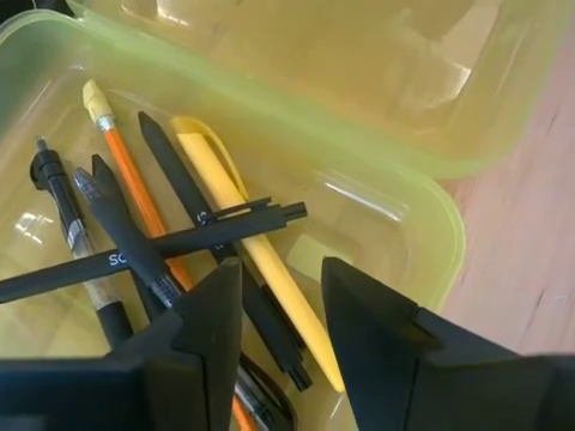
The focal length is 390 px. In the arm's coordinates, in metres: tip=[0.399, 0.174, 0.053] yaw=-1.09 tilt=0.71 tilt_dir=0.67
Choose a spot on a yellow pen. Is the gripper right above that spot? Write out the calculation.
Yellow pen: at (189, 129)
Going straight down, the gripper lands at: (294, 302)
Offset right in the picture ≈ -0.045 m
Offset up in the picture ≈ 0.078 m
Picture right, in the arm's axes = (cos(yaw), sin(yaw)) = (cos(-1.09), sin(-1.09)) = (0.462, -0.887)
Picture up, in the arm's axes = (-sin(yaw), cos(yaw)) = (0.887, 0.462)
Move = offset right × picture right + offset up × picture up = -0.045 × (0.462, -0.887) + 0.078 × (0.887, 0.462) = (0.048, 0.076) m
Goal = tip + move = (0.399, 0.174) + (0.048, 0.076) = (0.447, 0.250) m
Length of the move = √(0.048² + 0.076²) = 0.090 m
Lined up (within 0.02 m)? 0.090 ≥ 0.02, so no
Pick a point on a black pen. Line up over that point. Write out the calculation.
Black pen: at (279, 335)
Going straight down, the gripper lands at: (294, 302)
Offset right in the picture ≈ -0.006 m
Offset up in the picture ≈ -0.012 m
Picture right, in the arm's axes = (cos(yaw), sin(yaw)) = (cos(-1.09), sin(-1.09)) = (0.462, -0.887)
Picture up, in the arm's axes = (-sin(yaw), cos(yaw)) = (0.887, 0.462)
Move = offset right × picture right + offset up × picture up = -0.006 × (0.462, -0.887) + (-0.012) × (0.887, 0.462) = (-0.013, 0.000) m
Goal = tip + move = (0.399, 0.174) + (-0.013, 0.000) = (0.386, 0.174) m
Length of the move = √((-0.013)² + 0.000²) = 0.013 m
Lined up before moving (within 0.02 m)? 0.013 < 0.02, so yes
